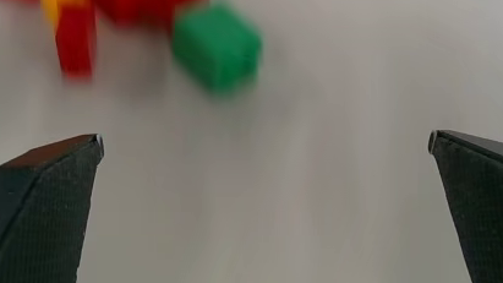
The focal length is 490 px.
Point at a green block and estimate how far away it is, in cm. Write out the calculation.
Pixel: (217, 45)
Edges: (181, 15), (253, 77)
Span in pixels = √((253 − 181)² + (77 − 15)²) = 95 px
Physical span ≈ 5.1 cm
Distance from the camera = focal length × physical span ÷ span in pixels = 490 × 5.1 ÷ 95 = 26.3 cm
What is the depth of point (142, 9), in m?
0.275
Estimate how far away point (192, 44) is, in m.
0.251
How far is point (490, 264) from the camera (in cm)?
8.1
